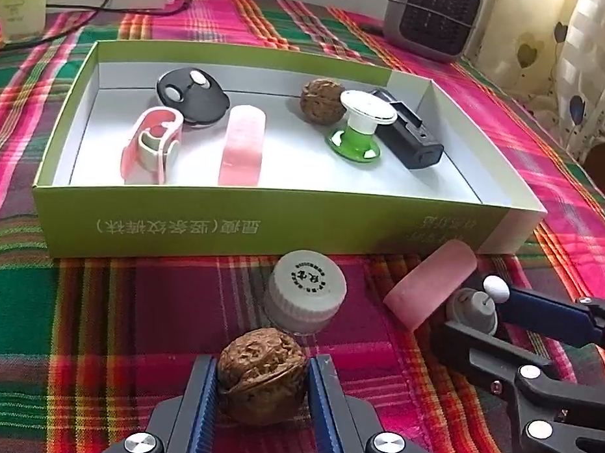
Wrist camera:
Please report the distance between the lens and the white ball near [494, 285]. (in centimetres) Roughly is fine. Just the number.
14
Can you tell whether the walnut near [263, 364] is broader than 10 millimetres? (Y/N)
Y.
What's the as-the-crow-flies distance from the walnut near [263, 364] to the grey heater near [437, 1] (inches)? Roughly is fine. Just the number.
19
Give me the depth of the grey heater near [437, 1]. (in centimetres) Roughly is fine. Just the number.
37
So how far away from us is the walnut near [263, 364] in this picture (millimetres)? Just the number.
109
